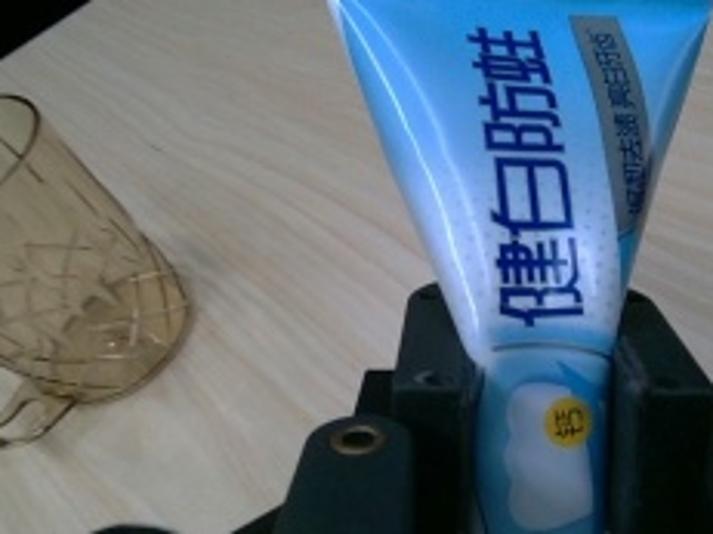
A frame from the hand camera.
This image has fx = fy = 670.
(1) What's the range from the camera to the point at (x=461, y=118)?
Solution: 8.7 centimetres
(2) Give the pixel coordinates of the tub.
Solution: This photo doesn't show any tub.
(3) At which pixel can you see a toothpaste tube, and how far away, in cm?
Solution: (x=532, y=208), 8.4 centimetres
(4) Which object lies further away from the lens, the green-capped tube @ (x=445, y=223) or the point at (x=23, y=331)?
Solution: There isn't a green-capped tube in this view.
